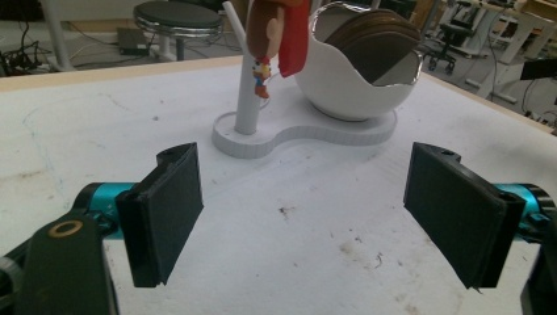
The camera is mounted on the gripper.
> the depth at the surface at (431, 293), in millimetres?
181
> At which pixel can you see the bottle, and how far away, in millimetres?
not in frame
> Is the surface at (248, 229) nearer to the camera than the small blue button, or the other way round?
small blue button not visible
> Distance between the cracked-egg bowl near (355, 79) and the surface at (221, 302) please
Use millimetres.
209
